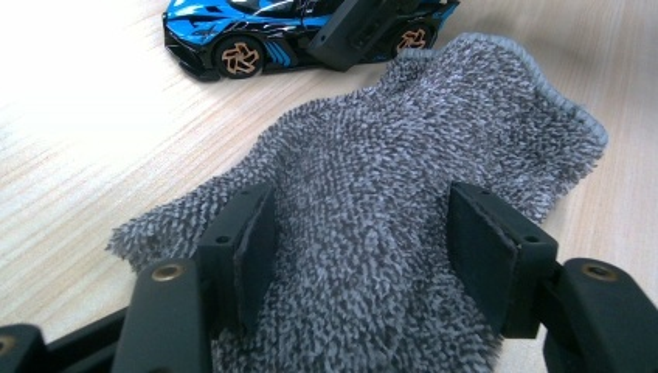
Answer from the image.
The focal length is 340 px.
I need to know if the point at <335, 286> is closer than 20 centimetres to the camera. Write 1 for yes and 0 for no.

1

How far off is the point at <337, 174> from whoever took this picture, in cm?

9.9 centimetres

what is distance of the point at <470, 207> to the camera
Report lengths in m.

0.083 metres

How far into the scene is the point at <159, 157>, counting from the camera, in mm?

133 millimetres

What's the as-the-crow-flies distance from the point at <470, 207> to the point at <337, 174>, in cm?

3.7 centimetres

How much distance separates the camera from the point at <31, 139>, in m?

0.131 metres

